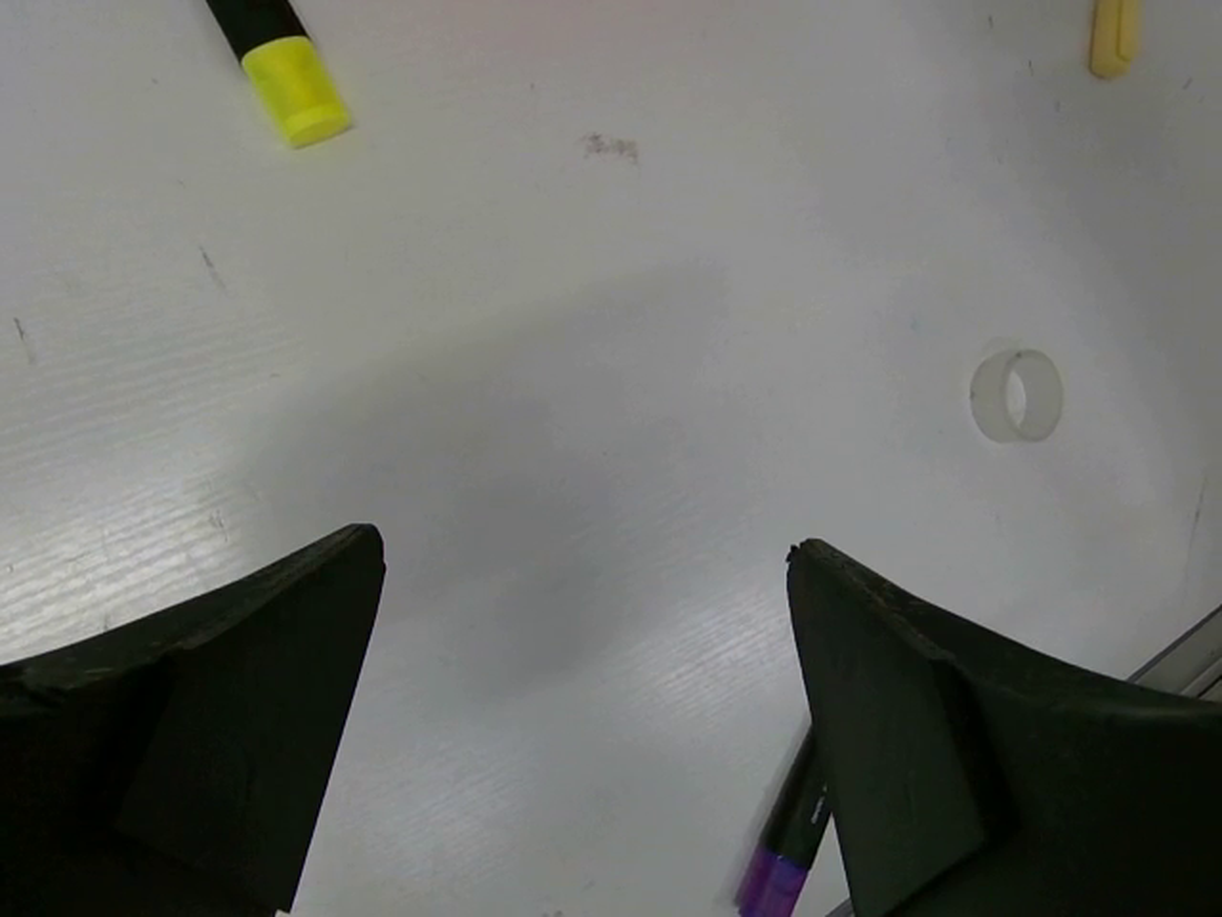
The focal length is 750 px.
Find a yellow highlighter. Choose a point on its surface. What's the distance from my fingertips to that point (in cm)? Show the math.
Where the fingertips would meet: pixel (580, 549), depth: about 14.9 cm
Yellow highlighter: pixel (264, 33), depth: about 27.0 cm
Forward = object depth - fingertip depth = 27.0 - 14.9 = 12.1 cm
Right of the fingertips: about -12.0 cm
Down from the fingertips: about -17.4 cm
Straight-line distance = sqrt(forward^2 + right^2 + down^2) = sqrt(12.1^2 + (-12.0)^2 + (-17.4)^2) = 24.4 cm
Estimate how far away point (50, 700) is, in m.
0.065
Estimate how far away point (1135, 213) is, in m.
0.472
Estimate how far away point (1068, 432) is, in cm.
44.5
